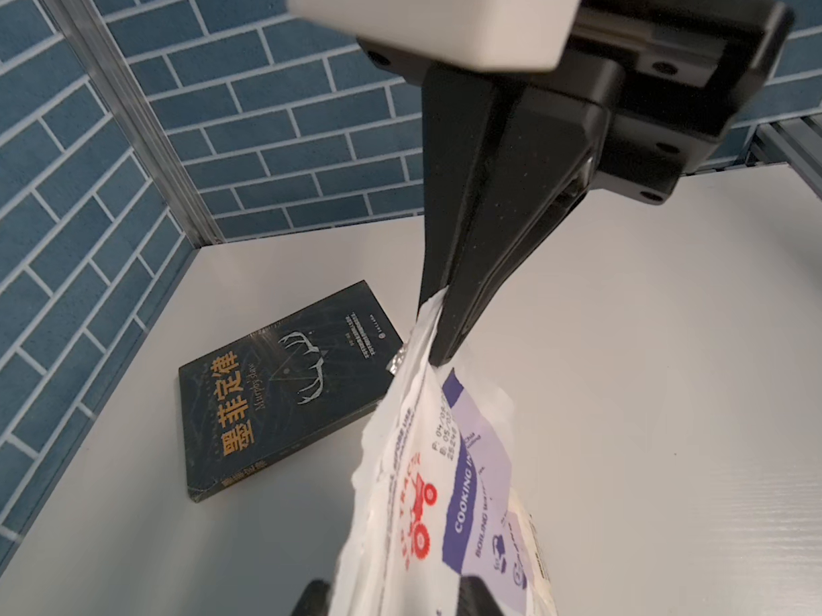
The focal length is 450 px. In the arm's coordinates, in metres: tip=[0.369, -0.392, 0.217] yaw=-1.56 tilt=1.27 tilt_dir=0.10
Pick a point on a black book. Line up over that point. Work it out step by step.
Black book: at (299, 377)
Going straight down, the gripper lands at: (395, 585)
Gap right in the picture ≈ -0.138 m
Gap up in the picture ≈ 0.226 m
Picture right, in the arm's axes = (cos(yaw), sin(yaw)) = (cos(-1.56), sin(-1.56)) = (0.011, -1.000)
Picture up, in the arm's axes = (-sin(yaw), cos(yaw)) = (1.000, 0.011)
Move = gap right × picture right + gap up × picture up = -0.138 × (0.011, -1.000) + 0.226 × (1.000, 0.011) = (0.224, 0.140) m
Goal = tip + move = (0.369, -0.392) + (0.224, 0.140) = (0.593, -0.252) m
Distance to move = √(0.224² + 0.140²) = 0.264 m
Already lined up (within 0.02 m)? 0.264 ≥ 0.02, so no
